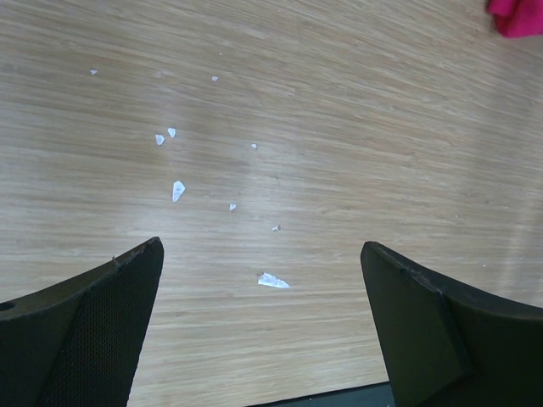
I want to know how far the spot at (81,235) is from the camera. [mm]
Depth: 242 mm.

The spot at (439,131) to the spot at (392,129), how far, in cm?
Roughly 6.3 cm in a straight line.

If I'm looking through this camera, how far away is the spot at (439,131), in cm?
About 34.6 cm from the camera.

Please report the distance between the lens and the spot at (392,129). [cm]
Roughly 32.3 cm from the viewpoint.

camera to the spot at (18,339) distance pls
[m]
Around 0.061 m.

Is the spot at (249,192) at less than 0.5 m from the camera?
yep

